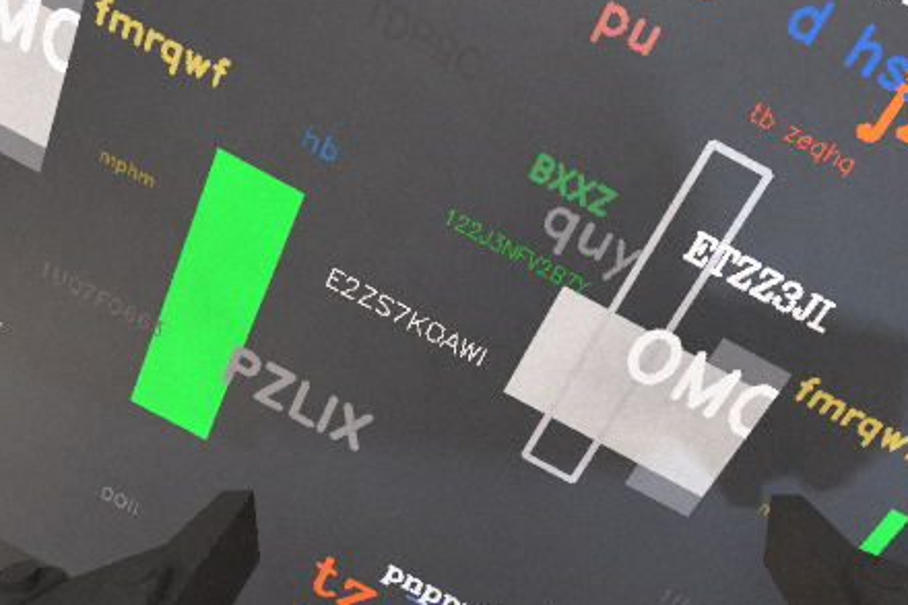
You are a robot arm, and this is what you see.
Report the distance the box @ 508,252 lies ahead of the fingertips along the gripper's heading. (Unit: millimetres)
15 millimetres.
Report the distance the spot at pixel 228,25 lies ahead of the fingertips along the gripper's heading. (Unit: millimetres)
19 millimetres.
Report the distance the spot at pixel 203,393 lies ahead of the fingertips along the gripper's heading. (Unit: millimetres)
25 millimetres.
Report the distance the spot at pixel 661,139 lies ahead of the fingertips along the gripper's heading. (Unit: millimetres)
11 millimetres.
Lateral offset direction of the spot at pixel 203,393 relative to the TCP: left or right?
Left.
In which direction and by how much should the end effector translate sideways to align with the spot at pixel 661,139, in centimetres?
2.4 centimetres to the right.
